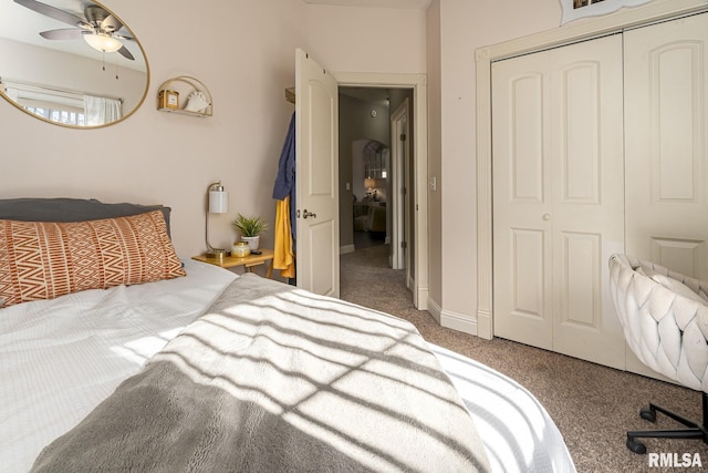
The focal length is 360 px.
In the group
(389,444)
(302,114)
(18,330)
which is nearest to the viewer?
(389,444)

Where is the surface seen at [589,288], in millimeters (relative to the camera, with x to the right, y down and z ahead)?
(1484, 328, 2268)

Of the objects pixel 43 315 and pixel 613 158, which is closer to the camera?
pixel 43 315

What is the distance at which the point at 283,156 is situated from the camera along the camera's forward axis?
2.73 meters

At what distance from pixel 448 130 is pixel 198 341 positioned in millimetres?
2452

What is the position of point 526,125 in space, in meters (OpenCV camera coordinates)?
(1.17, -0.75, 2.44)

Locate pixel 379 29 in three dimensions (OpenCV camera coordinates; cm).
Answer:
(23, -185, 321)

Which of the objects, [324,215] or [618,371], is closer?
[618,371]

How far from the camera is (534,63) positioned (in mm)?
2383

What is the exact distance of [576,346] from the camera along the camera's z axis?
7.61ft

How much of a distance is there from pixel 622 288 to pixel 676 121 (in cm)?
125

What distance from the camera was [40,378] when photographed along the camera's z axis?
0.77 meters

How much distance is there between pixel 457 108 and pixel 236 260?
1.95 metres

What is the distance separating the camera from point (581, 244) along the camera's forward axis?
228cm

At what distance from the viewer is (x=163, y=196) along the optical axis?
228cm

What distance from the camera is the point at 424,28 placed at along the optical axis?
3199 millimetres

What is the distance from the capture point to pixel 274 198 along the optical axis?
9.14ft

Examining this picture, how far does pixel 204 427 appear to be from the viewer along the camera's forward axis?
52cm

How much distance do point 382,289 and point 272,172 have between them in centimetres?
182

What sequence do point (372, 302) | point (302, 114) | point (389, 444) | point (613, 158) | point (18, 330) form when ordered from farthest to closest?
point (372, 302) > point (302, 114) > point (613, 158) > point (18, 330) > point (389, 444)

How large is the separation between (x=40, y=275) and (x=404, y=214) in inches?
172

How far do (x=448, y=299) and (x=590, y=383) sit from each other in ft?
3.53

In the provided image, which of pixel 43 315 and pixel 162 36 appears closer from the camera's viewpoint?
pixel 43 315
